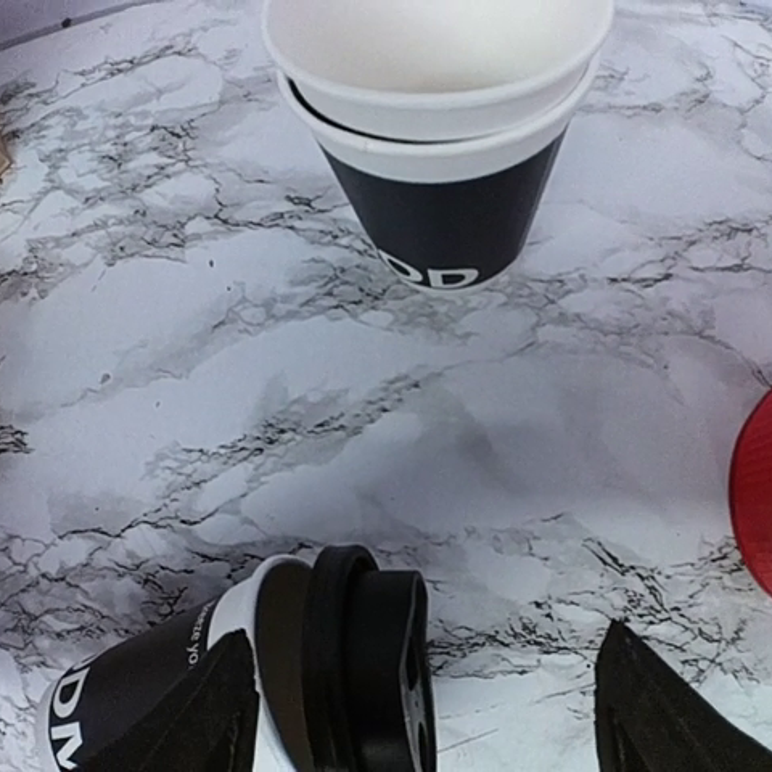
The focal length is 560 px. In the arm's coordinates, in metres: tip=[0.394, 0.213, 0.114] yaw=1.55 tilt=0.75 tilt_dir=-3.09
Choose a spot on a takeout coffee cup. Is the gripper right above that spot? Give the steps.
Takeout coffee cup: at (333, 628)
Going straight down, the gripper lands at: (442, 603)
Gap right in the image ≈ -0.023 m
Gap up in the image ≈ 0.003 m
Image right, in the arm's axes = (cos(yaw), sin(yaw)) = (cos(1.55), sin(1.55)) = (0.021, 1.000)
Image up, in the arm's axes = (-sin(yaw), cos(yaw)) = (-1.000, 0.021)
Move = gap right × image right + gap up × image up = -0.023 × (0.021, 1.000) + 0.003 × (-1.000, 0.021) = (-0.003, -0.023) m
Goal = tip + move = (0.394, 0.213) + (-0.003, -0.023) = (0.391, 0.190) m
Length of the move = √((-0.003)² + (-0.023)²) = 0.023 m
Lined up (within 0.02 m)? 0.023 ≥ 0.02, so no
